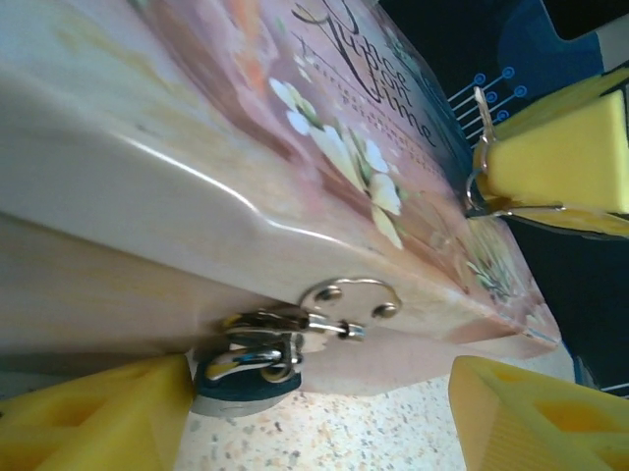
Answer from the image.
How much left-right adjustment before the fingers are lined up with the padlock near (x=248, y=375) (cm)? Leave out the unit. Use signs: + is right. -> -1.6
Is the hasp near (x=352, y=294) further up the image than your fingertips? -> yes
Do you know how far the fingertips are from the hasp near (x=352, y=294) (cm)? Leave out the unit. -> 3.7
